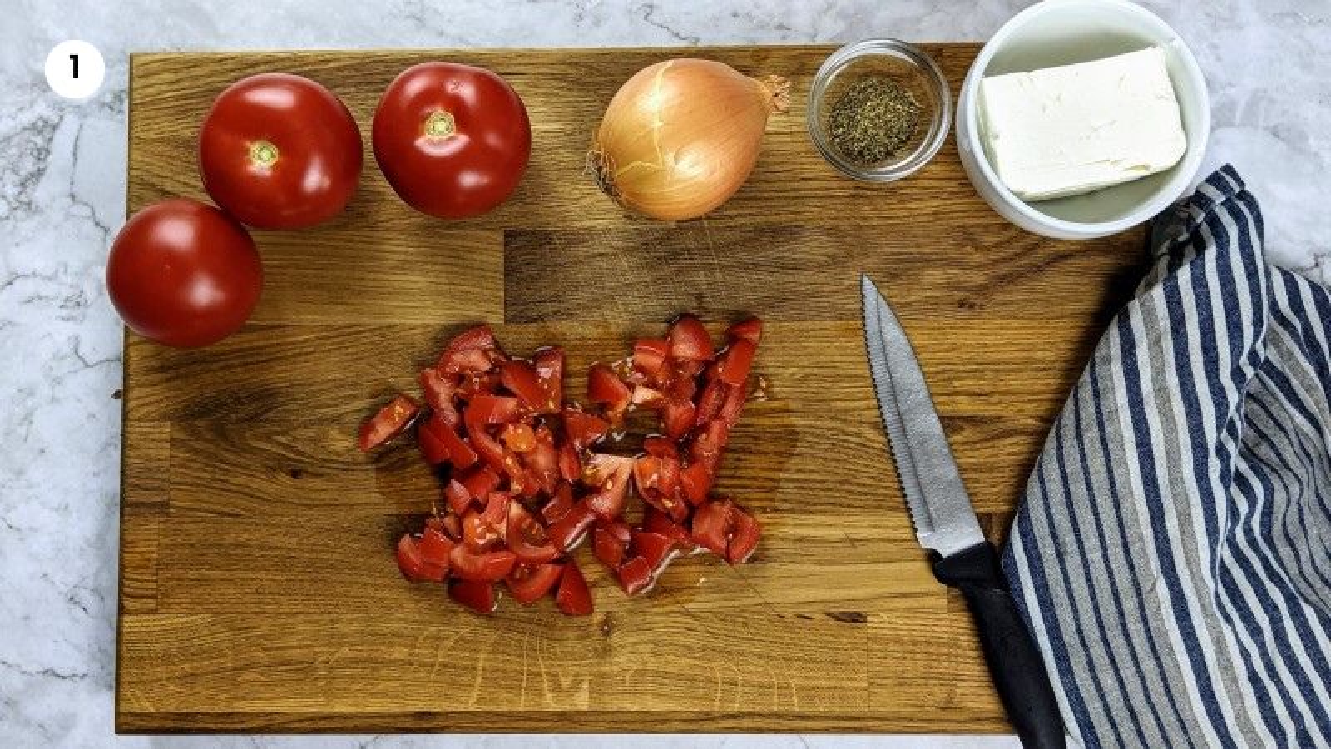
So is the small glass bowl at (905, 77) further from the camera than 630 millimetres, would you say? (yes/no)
Yes.
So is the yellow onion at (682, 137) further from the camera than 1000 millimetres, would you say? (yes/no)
No.
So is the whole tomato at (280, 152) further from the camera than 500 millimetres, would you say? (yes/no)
Yes.
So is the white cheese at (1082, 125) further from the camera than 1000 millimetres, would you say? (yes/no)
No.
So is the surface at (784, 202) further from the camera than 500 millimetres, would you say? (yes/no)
Yes.
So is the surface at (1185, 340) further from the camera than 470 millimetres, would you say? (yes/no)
Yes.
